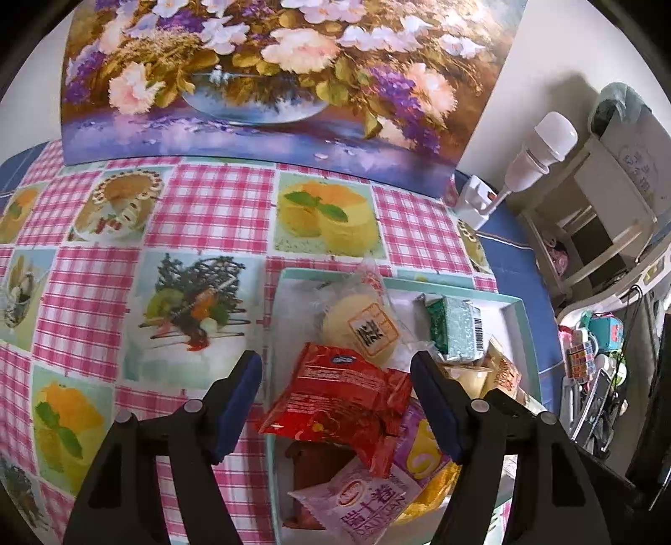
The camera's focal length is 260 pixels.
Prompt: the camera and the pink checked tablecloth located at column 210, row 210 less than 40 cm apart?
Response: Yes.

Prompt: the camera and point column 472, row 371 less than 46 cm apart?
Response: Yes.

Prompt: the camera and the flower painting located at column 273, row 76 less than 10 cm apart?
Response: No.

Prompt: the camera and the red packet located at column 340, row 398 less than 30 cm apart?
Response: Yes.

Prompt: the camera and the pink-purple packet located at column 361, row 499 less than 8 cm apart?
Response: No.

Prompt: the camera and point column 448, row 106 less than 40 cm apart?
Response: Yes.

